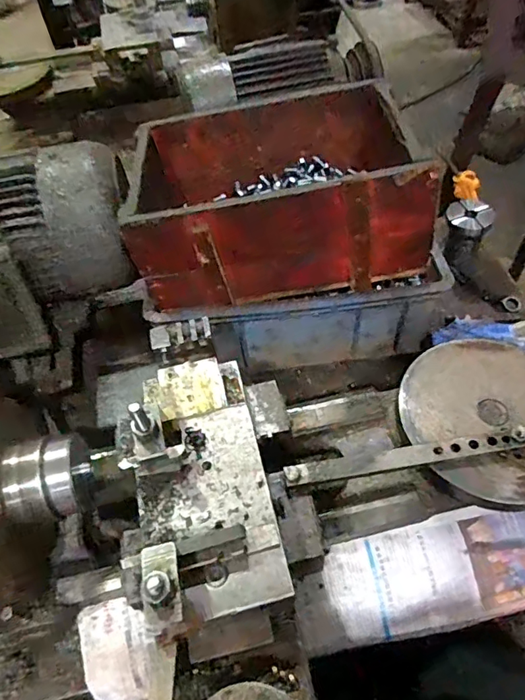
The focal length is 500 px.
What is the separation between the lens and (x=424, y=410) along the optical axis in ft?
1.73

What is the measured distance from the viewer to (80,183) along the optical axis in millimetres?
589

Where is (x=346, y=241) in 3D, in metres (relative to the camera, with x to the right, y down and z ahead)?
(0.098, -0.127, 0.585)

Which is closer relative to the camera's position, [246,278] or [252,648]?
[252,648]

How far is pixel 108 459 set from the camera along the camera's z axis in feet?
1.74

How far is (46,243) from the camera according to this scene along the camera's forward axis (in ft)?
1.95

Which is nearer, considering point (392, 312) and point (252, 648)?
point (252, 648)

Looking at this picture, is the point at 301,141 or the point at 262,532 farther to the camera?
the point at 301,141

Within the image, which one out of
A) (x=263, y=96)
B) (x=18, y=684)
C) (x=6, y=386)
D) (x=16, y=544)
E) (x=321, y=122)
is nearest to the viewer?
(x=16, y=544)

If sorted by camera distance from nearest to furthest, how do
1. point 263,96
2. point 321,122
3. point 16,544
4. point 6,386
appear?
point 16,544
point 6,386
point 321,122
point 263,96

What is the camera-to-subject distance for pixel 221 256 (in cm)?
60.4

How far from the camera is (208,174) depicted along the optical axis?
2.405 ft

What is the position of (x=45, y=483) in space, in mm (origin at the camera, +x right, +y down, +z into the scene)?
(-171, 105, 395)

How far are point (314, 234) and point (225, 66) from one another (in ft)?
1.38

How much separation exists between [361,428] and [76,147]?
19.00 inches

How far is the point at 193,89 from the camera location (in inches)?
32.27

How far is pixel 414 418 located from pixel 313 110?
0.47 metres

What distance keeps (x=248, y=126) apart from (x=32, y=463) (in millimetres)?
548

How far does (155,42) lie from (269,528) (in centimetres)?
102.0

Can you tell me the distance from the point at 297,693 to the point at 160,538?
158mm

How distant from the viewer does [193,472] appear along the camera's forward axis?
446 mm

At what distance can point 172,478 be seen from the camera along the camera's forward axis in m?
0.44

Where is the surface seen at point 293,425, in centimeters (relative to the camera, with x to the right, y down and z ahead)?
(3.4, 8.3, 54.7)
